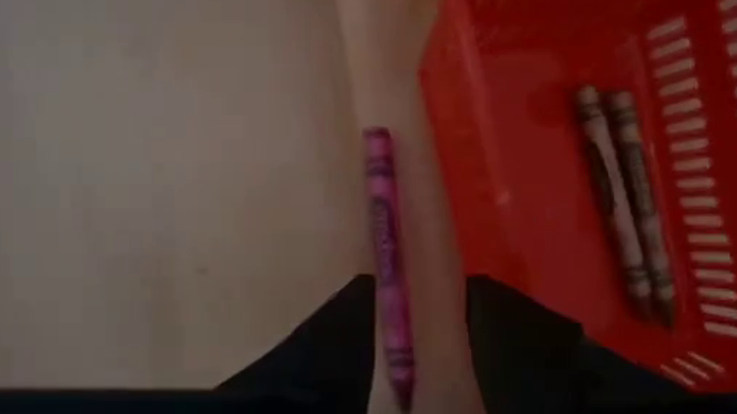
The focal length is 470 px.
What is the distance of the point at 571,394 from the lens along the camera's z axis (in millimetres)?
60

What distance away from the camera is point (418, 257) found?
0.160 m

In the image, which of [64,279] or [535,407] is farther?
[64,279]

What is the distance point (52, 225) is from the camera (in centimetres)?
13.5

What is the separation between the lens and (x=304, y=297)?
0.495 ft

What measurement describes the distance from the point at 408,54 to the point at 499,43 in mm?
31

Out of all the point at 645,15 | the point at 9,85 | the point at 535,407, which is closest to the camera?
the point at 535,407

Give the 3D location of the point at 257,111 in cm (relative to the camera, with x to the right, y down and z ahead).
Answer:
(-3.5, -3.0, 14.9)

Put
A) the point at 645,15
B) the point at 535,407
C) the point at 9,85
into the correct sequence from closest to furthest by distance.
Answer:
1. the point at 535,407
2. the point at 9,85
3. the point at 645,15

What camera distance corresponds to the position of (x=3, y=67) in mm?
134

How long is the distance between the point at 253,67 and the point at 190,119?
0.025 metres

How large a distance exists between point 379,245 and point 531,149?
6.6 cm

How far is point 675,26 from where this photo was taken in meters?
0.157

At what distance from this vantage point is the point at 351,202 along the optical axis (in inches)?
6.11

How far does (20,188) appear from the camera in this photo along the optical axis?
134 mm

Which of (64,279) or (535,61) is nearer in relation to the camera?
(64,279)

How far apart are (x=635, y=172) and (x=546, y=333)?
0.397 ft

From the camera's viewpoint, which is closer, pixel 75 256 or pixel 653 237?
pixel 75 256

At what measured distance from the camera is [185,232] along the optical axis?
5.64 inches

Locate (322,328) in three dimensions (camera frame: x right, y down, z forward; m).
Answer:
(-0.007, 0.020, 0.076)

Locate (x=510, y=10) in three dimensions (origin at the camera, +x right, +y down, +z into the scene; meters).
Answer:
(0.043, -0.060, 0.142)

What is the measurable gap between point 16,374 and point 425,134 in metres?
0.141

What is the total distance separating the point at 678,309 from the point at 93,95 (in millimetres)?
210
